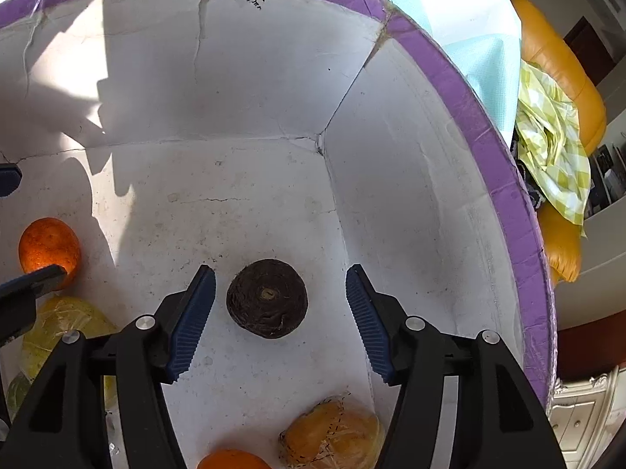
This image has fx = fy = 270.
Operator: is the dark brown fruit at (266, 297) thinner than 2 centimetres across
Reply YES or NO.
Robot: NO.
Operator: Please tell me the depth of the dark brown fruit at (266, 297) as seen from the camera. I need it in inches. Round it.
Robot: 5 inches.
